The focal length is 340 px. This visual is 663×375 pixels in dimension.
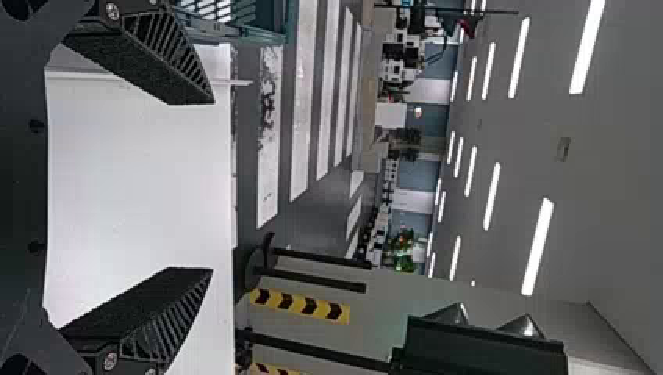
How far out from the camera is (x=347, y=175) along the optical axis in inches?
251.39

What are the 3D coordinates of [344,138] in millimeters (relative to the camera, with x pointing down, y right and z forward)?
(-780, 213, 5554)

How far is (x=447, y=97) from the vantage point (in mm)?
12945

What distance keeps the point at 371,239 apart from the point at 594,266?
285.32 inches

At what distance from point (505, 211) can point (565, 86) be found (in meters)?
2.137

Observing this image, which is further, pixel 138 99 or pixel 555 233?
pixel 555 233

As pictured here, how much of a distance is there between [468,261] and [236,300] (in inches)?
237.05

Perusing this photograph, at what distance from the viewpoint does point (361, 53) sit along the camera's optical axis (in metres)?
6.175

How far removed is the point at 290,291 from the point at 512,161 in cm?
425.7

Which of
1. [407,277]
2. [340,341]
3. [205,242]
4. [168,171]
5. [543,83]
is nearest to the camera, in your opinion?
[168,171]

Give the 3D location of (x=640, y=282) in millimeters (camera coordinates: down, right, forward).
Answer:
(649, 2077, 2263)

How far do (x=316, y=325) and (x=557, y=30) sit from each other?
4528 millimetres

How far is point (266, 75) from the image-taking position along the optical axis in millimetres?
2448

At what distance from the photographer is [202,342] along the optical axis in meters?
0.596

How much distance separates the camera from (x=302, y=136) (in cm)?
342.9

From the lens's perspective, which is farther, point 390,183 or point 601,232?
point 390,183

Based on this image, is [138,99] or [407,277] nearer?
[138,99]

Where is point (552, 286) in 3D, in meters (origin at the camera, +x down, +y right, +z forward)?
(1.031, 2.254, 3.428)

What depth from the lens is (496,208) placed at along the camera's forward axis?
228.60 inches

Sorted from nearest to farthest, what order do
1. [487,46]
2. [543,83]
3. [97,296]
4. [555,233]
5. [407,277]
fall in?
1. [97,296]
2. [407,277]
3. [555,233]
4. [543,83]
5. [487,46]

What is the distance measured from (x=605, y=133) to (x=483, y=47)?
661.6 centimetres

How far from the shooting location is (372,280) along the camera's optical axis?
295.2cm

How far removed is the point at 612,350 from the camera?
2226 millimetres
